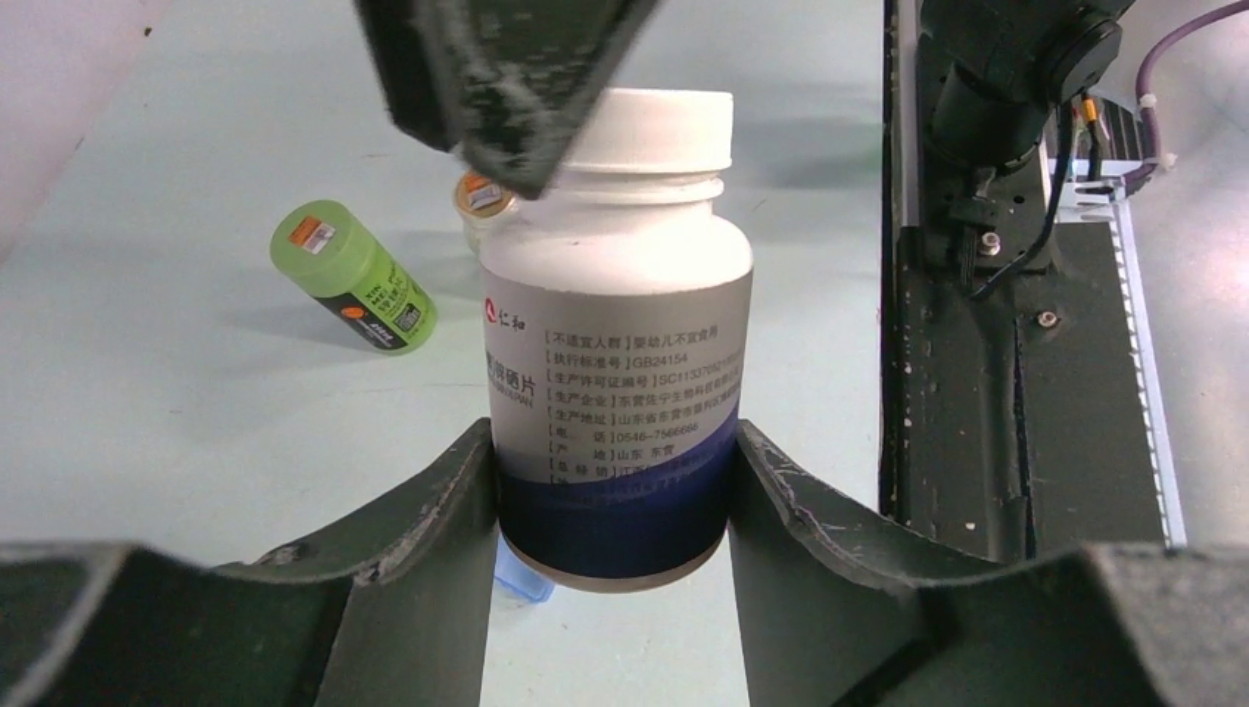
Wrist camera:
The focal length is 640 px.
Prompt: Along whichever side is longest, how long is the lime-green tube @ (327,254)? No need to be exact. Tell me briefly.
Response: 110 mm, roughly.

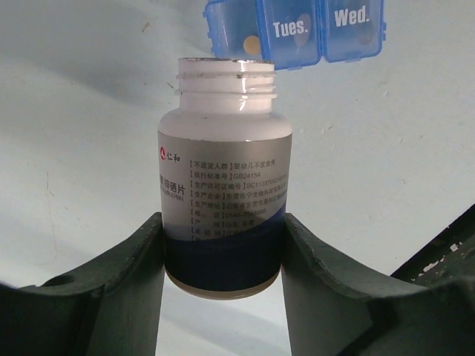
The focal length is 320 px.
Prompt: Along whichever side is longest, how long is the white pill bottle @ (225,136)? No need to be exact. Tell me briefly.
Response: 84 mm, roughly.

